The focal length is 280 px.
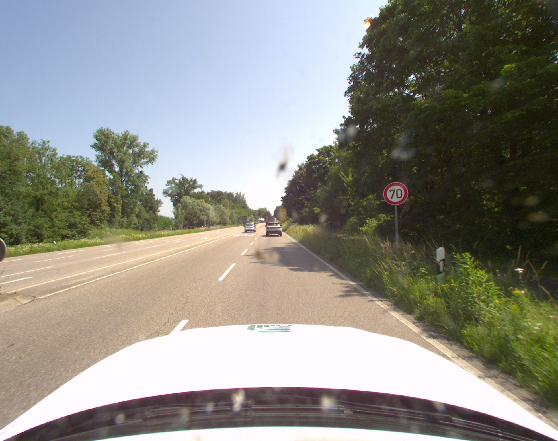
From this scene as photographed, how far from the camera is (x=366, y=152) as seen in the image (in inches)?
500

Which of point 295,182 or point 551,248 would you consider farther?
point 295,182

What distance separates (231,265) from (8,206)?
3638cm

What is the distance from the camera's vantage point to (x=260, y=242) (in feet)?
70.6

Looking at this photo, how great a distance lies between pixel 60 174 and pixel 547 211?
1940 inches

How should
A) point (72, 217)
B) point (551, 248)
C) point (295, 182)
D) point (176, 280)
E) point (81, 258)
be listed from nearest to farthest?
point (176, 280) → point (551, 248) → point (81, 258) → point (72, 217) → point (295, 182)

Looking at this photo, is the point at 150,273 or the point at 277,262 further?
the point at 277,262

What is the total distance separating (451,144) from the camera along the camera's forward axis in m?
10.4

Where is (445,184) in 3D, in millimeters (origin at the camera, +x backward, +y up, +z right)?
(-17962, 2273, 10457)

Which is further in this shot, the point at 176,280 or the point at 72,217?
the point at 72,217

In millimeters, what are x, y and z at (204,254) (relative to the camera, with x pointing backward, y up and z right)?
(-13662, -1700, -3741)

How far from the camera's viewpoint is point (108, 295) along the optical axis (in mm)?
5949

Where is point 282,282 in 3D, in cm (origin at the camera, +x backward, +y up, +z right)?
(-722, -159, 7)

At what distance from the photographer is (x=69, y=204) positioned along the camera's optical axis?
1665 inches

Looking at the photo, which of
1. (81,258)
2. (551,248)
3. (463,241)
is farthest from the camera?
(81,258)

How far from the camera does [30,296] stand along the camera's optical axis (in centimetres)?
582

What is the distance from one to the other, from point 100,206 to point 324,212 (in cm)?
4326

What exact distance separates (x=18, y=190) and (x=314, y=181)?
41172mm

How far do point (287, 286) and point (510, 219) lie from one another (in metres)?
12.8

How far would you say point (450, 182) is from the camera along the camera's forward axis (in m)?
15.9

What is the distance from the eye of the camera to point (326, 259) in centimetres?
1141

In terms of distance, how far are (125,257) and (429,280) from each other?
585 inches

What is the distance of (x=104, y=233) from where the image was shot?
47961 mm
